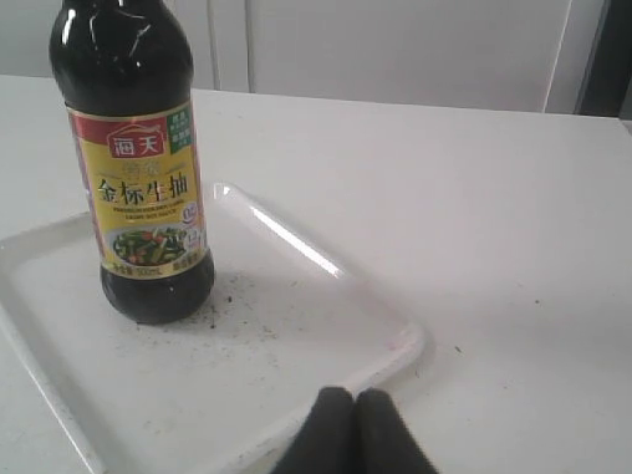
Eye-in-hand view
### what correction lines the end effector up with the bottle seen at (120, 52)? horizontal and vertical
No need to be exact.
0.11 m to the left and 0.07 m up

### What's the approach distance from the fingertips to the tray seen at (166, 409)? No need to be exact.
0.18 m

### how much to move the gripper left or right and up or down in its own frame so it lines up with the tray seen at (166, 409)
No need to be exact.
0.10 m to the left and 0.11 m down

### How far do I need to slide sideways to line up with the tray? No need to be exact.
0.10 m to the left

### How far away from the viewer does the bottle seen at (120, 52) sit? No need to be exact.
0.28 m

